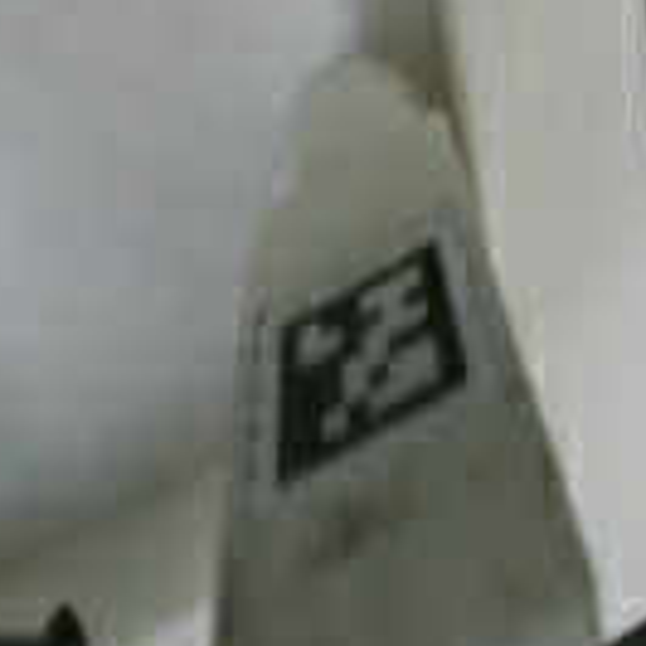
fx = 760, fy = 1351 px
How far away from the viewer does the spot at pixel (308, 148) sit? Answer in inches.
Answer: 5.0 inches
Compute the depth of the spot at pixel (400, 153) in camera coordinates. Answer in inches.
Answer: 4.4 inches
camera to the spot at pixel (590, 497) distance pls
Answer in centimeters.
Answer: 13.3 centimeters
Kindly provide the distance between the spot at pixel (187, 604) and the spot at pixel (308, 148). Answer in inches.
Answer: 2.0 inches
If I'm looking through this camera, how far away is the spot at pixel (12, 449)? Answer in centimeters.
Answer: 15.5 centimeters
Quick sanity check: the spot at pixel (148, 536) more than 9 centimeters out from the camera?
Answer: yes
